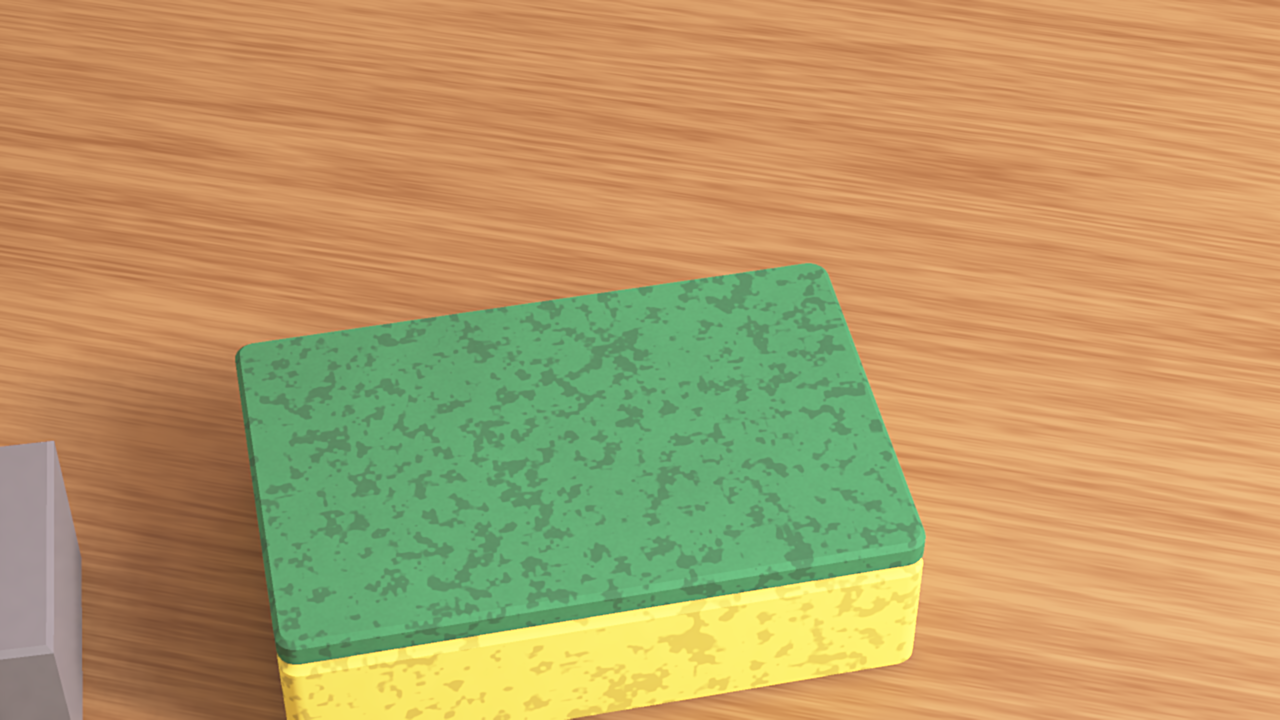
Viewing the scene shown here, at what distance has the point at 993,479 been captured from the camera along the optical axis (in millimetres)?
497

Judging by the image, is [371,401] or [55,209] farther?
[55,209]

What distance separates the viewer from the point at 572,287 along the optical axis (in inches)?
21.01

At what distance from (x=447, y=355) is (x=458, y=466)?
2.7cm

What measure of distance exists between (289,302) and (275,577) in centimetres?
10.6

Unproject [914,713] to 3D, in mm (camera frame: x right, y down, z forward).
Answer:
(48, 62, 458)

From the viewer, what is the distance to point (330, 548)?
0.440 m

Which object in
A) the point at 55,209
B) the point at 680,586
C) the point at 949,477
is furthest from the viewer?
the point at 55,209

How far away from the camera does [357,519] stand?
44.5cm

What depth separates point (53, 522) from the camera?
17.54 inches

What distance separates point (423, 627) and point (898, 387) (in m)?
0.127

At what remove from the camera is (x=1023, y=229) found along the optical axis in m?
0.546

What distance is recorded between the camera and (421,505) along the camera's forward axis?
17.60 inches

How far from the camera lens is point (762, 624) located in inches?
17.62

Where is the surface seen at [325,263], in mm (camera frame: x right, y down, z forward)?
(-65, -20, 538)

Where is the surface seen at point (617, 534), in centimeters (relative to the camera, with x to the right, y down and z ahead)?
(-0.4, 3.0, 44.3)

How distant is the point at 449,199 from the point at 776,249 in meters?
0.070

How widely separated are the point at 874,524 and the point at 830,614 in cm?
1.8

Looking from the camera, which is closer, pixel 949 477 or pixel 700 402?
pixel 700 402

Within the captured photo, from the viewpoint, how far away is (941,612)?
1.556ft

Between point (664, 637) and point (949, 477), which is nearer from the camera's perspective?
point (664, 637)

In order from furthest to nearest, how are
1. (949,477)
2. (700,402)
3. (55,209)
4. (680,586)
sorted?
(55,209) > (949,477) > (700,402) > (680,586)

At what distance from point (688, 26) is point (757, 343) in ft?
0.458
